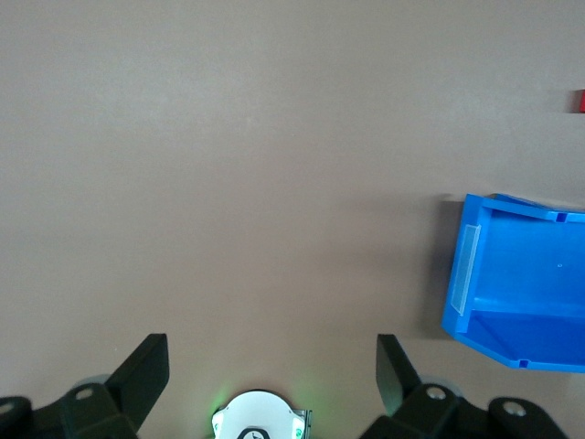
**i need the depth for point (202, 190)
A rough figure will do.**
I'd estimate 24 inches.

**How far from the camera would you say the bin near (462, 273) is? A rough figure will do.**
Somewhere near 23 inches.

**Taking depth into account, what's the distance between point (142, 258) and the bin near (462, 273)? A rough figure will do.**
About 22 inches apart.

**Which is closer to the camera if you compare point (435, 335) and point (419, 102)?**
Looks like point (419, 102).

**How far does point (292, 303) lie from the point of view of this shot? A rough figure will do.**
26 inches, roughly.

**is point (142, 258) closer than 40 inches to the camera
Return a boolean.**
true

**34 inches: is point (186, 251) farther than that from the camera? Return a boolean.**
false

